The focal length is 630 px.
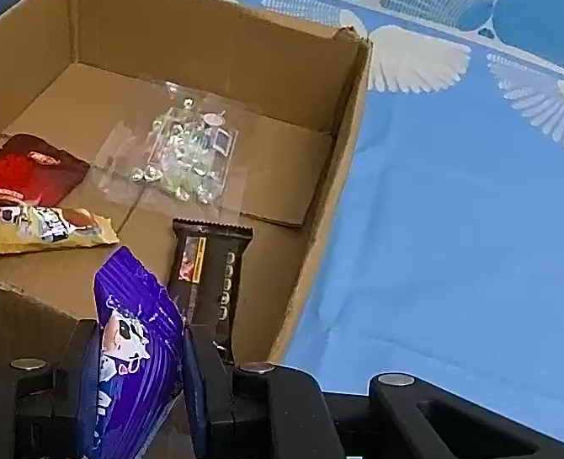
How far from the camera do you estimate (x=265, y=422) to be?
9.5 centimetres

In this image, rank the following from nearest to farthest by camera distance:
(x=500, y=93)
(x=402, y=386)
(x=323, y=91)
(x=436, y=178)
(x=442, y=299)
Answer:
(x=402, y=386), (x=442, y=299), (x=323, y=91), (x=436, y=178), (x=500, y=93)

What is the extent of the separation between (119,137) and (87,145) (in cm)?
2.9

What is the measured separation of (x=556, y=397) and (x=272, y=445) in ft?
1.42

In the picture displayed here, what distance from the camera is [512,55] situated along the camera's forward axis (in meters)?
0.77

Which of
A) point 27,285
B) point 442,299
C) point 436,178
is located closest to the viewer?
point 27,285

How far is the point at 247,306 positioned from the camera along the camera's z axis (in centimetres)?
42.2

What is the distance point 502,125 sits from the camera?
2.219 feet

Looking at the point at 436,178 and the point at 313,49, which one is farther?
the point at 436,178

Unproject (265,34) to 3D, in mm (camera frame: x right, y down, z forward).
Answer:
(-11, -166, 521)

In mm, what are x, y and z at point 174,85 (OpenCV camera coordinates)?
(-99, -135, 576)

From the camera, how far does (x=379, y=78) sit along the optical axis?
2.308ft

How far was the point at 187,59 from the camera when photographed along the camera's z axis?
0.56 meters

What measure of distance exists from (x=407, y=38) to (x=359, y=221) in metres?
0.34

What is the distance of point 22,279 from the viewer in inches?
15.73

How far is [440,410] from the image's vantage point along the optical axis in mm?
91

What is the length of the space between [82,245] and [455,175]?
1.193 ft

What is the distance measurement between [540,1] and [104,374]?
781mm

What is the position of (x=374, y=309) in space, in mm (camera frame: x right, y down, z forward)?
(71, 60, 474)

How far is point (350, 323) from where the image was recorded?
462mm

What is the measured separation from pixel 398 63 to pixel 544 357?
0.40 metres

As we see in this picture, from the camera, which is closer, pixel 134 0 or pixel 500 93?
pixel 134 0

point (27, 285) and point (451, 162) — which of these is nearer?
point (27, 285)
